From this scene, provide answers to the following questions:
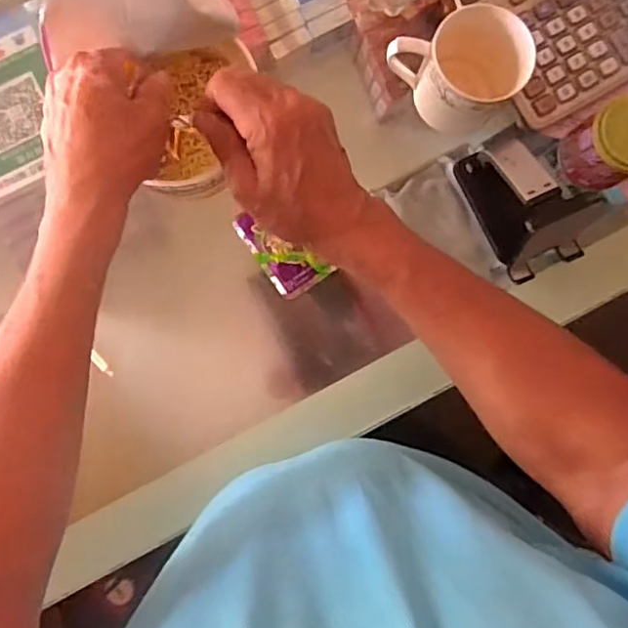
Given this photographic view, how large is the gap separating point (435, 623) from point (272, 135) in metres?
0.26

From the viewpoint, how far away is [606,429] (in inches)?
14.60

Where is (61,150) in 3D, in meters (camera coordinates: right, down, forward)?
(-0.152, -0.100, 0.345)

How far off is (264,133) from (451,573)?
0.26 metres

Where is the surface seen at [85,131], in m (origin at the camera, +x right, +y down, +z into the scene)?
(-0.137, -0.111, 0.344)

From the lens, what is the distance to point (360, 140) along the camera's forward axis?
851mm

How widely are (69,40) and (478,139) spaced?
491 mm

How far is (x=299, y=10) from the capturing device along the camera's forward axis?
0.71 metres

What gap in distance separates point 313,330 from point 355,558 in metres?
0.43

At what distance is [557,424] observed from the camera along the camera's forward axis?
379 millimetres

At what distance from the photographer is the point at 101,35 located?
0.40m

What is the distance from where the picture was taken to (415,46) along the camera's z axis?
461 millimetres

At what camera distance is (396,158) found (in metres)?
0.85

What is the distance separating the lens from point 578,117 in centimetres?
55.1

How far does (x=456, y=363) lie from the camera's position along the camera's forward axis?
0.40 m

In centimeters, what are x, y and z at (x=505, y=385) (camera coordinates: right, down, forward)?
(11.8, 4.1, 38.9)

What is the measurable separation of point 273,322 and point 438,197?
0.25 metres
